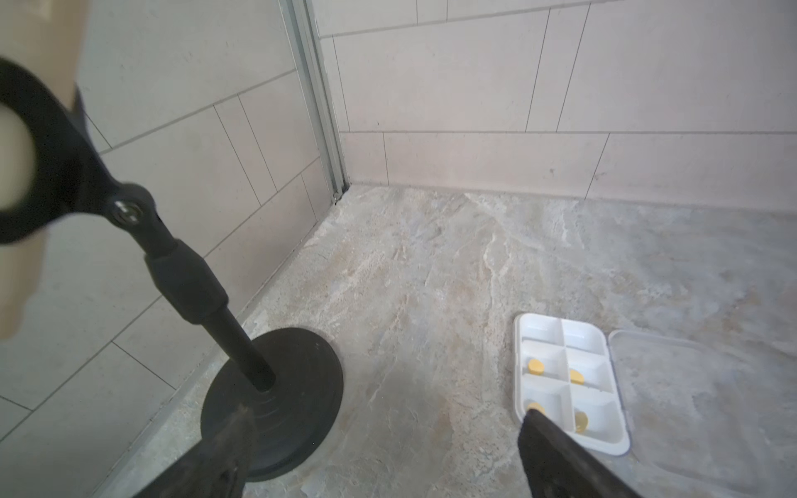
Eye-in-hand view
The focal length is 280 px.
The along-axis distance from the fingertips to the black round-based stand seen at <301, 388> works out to 0.09 m.
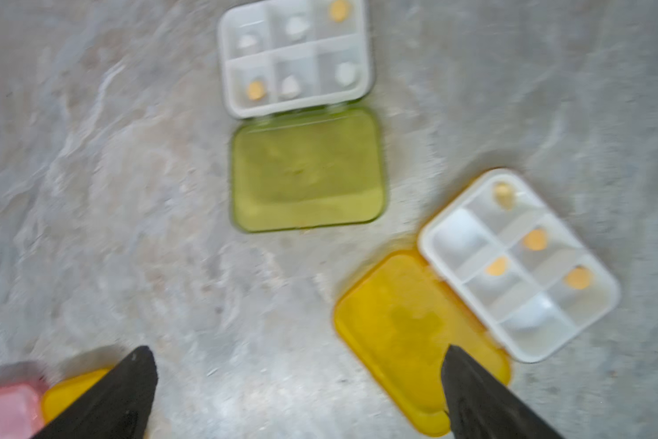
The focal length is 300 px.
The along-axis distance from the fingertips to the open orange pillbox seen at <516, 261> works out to 0.08 m.
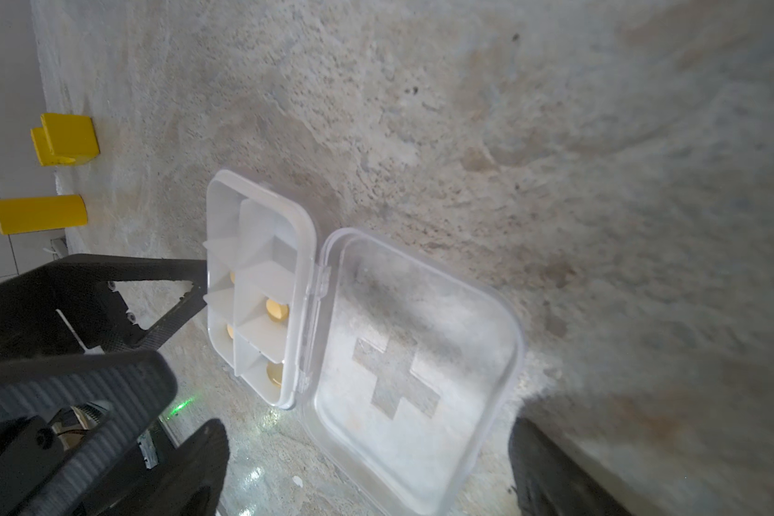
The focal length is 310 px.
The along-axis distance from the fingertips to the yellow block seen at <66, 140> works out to 0.20 m.
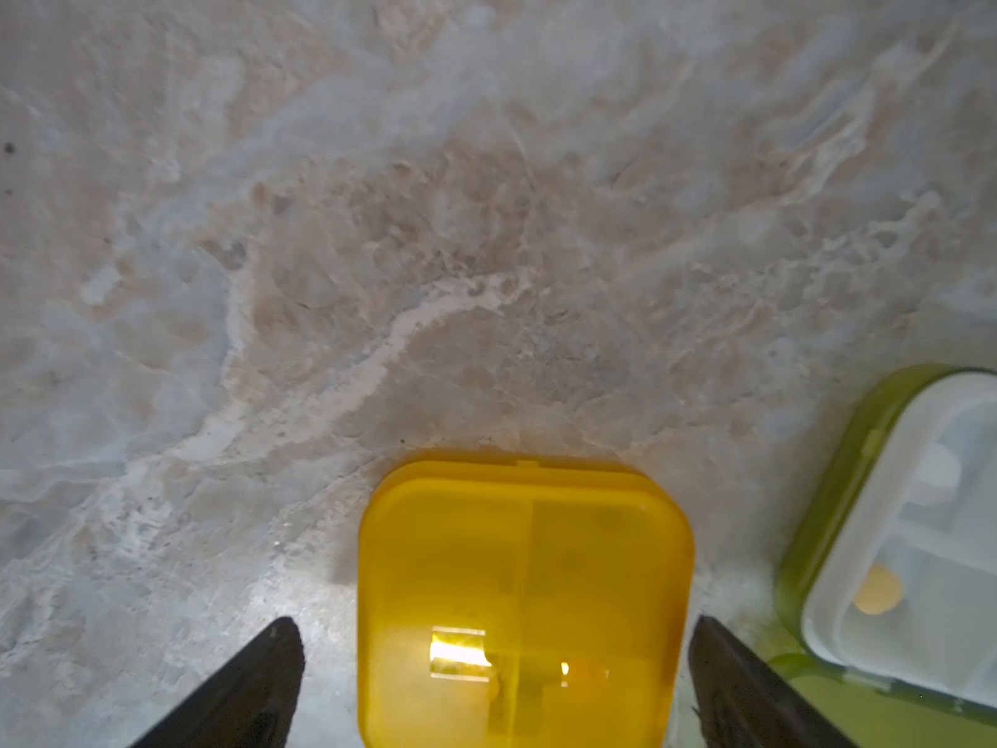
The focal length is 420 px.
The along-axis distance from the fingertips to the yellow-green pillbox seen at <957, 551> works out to 0.01 m.
